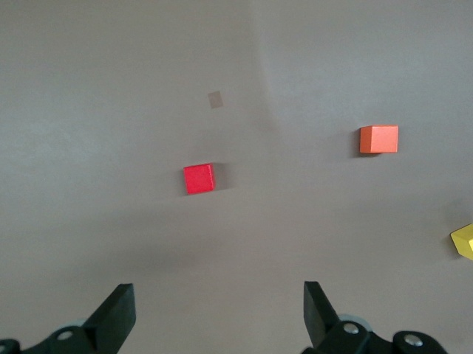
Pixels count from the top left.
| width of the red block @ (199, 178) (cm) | 5 |
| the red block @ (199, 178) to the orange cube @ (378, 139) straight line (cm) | 33 |
